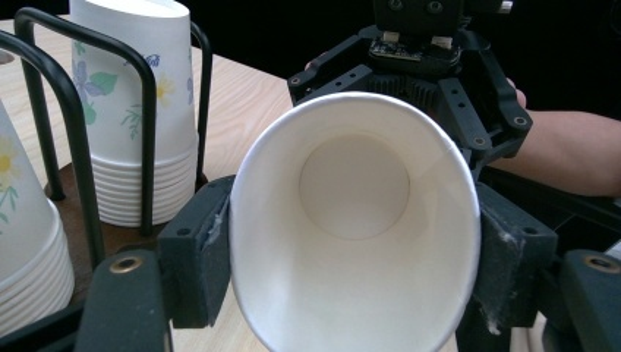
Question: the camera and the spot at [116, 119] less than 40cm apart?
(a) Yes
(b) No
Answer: (a) Yes

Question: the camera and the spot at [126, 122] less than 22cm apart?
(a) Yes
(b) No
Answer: (a) Yes

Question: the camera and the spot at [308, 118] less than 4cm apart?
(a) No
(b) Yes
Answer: (a) No

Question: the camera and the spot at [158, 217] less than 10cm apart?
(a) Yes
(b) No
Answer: (b) No

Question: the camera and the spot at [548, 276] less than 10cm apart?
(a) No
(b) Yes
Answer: (b) Yes

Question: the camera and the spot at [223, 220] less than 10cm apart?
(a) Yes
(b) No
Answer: (a) Yes

